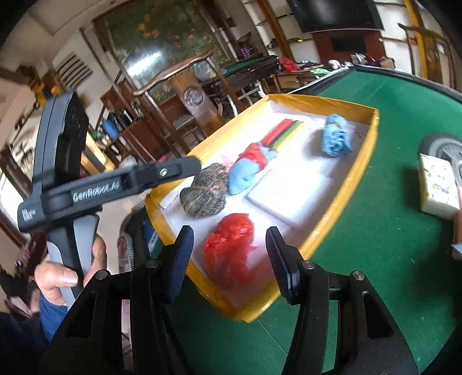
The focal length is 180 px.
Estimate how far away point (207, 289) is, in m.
0.119
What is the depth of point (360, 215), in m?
0.136
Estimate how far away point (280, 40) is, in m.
1.955
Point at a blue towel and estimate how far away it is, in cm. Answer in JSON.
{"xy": [335, 143], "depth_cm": 18.3}
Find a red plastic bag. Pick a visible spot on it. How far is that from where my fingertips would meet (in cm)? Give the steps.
Where the fingertips would meet: at (230, 237), depth ≈ 12.9 cm
Red plastic bag: at (227, 247), depth ≈ 14.3 cm
Forward = object depth - fingertip depth = 14.3 - 12.9 = 1.4 cm
Right of the fingertips ≈ -0.2 cm
Down from the fingertips ≈ 1.3 cm
Distance = √(forward² + right² + down²) = √(1.4² + (-0.2)² + 1.3²) = 1.9 cm
